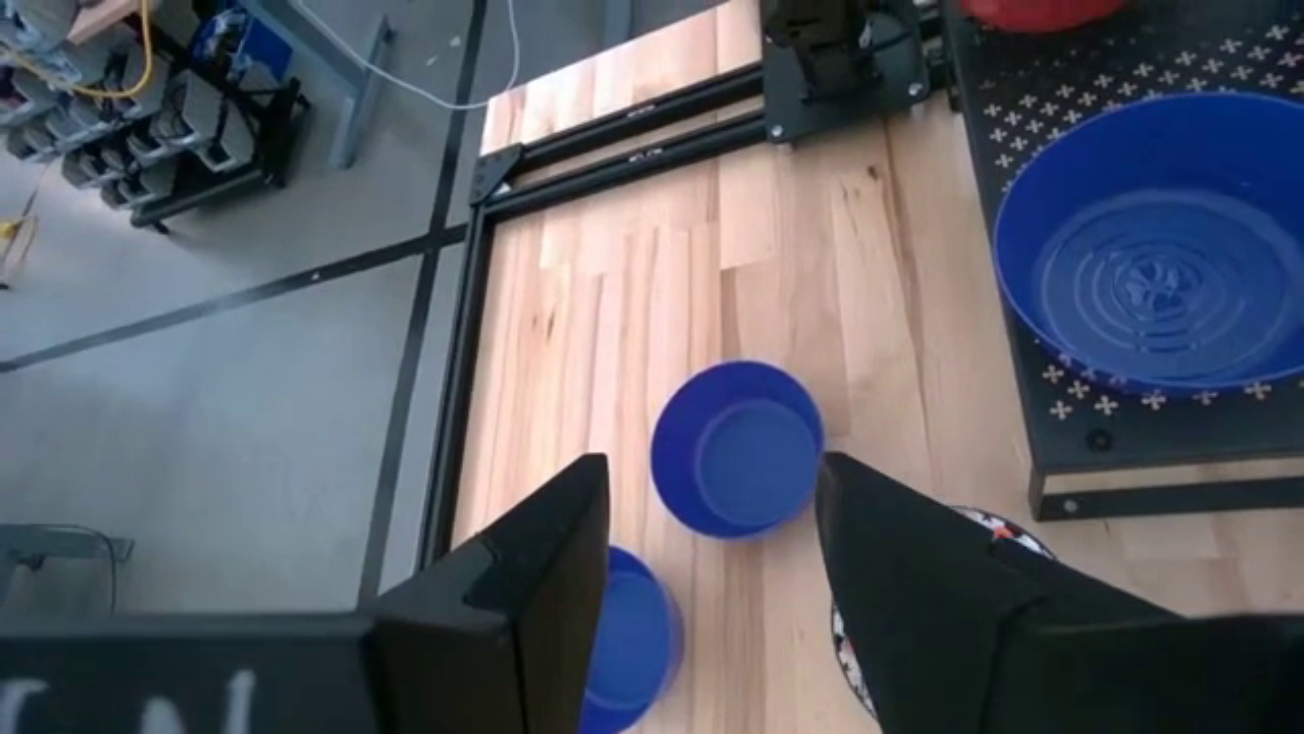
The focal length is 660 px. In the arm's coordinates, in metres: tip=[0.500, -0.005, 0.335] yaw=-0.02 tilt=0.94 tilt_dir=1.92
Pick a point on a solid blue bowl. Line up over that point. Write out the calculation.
Solid blue bowl: at (636, 659)
Going straight down, the gripper lands at: (938, 663)
Gap right in the picture ≈ -0.193 m
Gap up in the picture ≈ 0.011 m
Picture right, in the arm's axes = (cos(yaw), sin(yaw)) = (cos(-0.02), sin(-0.02)) = (1.000, -0.020)
Picture up, in the arm's axes = (-sin(yaw), cos(yaw)) = (0.020, 1.000)
Move = gap right × picture right + gap up × picture up = -0.193 × (1.000, -0.020) + 0.011 × (0.020, 1.000) = (-0.193, 0.015) m
Goal = tip + move = (0.500, -0.005) + (-0.193, 0.015) = (0.307, 0.010) m
Distance to move = √((-0.193)² + 0.015²) = 0.194 m
Already lined up (within 0.02 m)? 0.194 ≥ 0.02, so no
